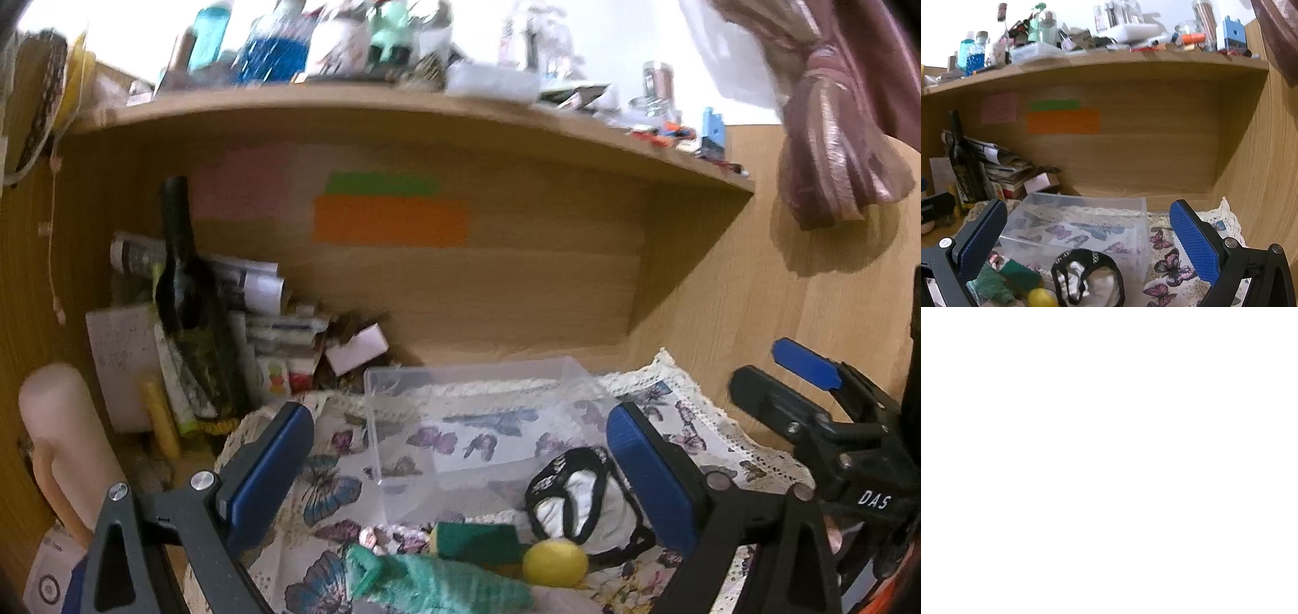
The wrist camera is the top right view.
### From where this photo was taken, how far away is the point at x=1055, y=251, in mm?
About 256 millimeters

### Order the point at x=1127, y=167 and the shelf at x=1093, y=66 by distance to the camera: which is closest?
The shelf at x=1093, y=66

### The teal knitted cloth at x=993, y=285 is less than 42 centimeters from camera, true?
Yes

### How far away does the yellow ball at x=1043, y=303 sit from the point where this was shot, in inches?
About 6.9 inches

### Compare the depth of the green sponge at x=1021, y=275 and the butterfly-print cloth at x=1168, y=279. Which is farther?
The butterfly-print cloth

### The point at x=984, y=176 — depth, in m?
About 0.405 meters

